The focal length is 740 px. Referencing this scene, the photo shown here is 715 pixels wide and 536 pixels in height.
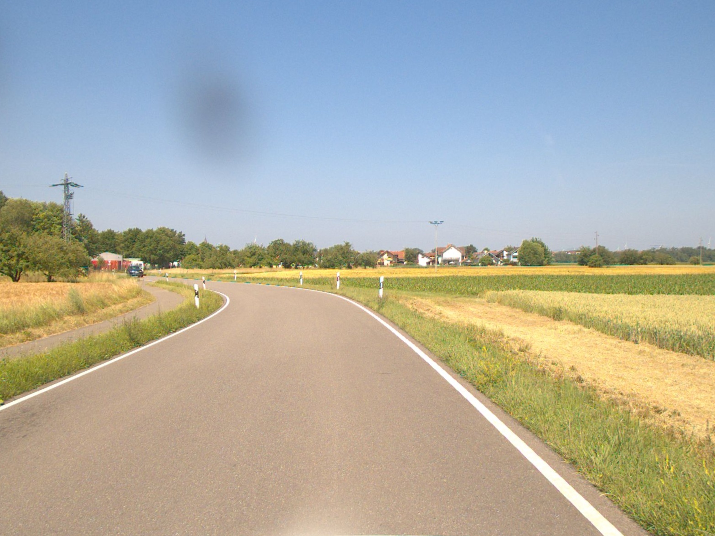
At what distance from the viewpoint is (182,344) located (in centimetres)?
1570

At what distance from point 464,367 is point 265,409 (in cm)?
341

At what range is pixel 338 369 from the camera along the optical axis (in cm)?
1076

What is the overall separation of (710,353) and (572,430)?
503 inches

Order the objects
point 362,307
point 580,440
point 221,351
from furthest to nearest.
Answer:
1. point 362,307
2. point 221,351
3. point 580,440

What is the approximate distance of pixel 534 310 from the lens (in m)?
32.6

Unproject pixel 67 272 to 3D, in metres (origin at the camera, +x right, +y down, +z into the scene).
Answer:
(-29.88, 0.43, 75.54)

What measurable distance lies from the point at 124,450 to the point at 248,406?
188cm

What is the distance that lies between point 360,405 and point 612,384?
551 cm

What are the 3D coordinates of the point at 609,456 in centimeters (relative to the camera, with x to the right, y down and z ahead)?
(186, 133, 547)

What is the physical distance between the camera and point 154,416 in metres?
7.73

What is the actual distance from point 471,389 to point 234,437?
10.9ft

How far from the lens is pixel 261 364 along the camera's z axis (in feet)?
38.0

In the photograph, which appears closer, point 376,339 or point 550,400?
point 550,400

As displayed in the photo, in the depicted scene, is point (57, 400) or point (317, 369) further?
point (317, 369)

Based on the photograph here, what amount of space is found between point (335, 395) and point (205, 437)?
2266mm

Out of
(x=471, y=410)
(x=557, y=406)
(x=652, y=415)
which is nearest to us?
(x=557, y=406)

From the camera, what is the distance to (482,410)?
7.56 meters

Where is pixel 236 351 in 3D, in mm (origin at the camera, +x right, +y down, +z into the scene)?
(-2261, 1487, 13757)

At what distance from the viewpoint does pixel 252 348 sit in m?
14.1

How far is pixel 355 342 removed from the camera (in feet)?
47.8

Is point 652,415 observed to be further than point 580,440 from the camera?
Yes

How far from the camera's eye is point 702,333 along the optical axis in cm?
1813
